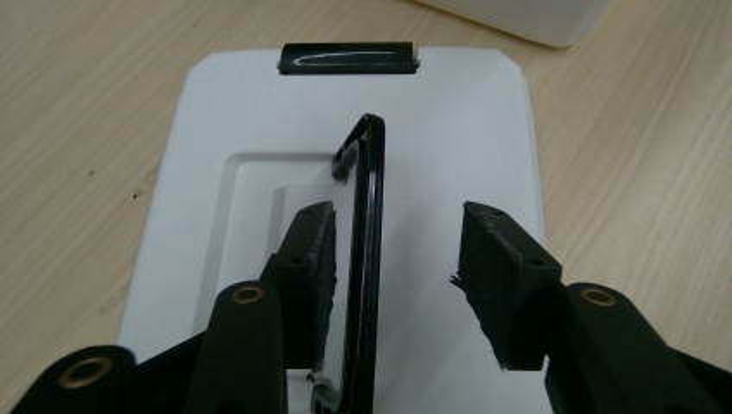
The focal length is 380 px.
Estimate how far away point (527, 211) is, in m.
0.159
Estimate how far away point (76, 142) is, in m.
0.222
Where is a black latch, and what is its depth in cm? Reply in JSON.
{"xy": [346, 57], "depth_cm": 18.5}
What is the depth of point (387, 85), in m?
0.181
